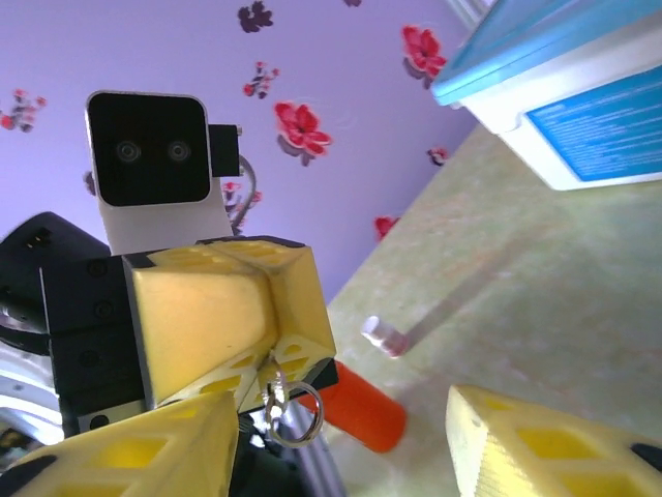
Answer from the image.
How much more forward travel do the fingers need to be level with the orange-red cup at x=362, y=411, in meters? 0.201 m
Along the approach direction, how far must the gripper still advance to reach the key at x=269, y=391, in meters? 0.011 m
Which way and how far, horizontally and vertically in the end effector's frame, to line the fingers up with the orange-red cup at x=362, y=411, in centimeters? right 2.4 cm / down 21.5 cm
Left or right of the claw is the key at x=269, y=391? left
